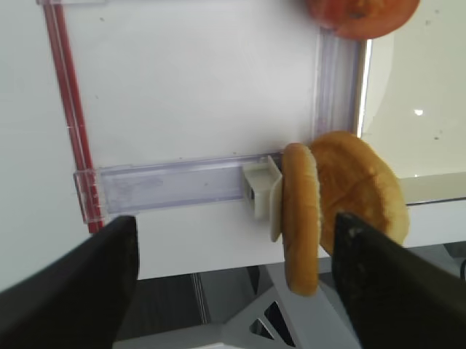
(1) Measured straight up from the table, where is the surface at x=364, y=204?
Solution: 0.069 m.
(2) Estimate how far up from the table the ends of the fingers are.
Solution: 0.135 m.
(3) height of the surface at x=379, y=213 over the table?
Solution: 0.079 m.
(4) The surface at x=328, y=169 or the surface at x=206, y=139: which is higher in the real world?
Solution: The surface at x=328, y=169.
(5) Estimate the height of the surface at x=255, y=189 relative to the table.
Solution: 0.040 m.
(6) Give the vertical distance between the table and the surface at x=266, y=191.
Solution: 0.045 m.
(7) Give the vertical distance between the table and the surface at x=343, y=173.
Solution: 0.051 m.
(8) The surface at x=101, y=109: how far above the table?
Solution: 0.000 m.
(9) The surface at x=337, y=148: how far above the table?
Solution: 0.044 m.
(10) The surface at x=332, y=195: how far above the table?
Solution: 0.043 m.
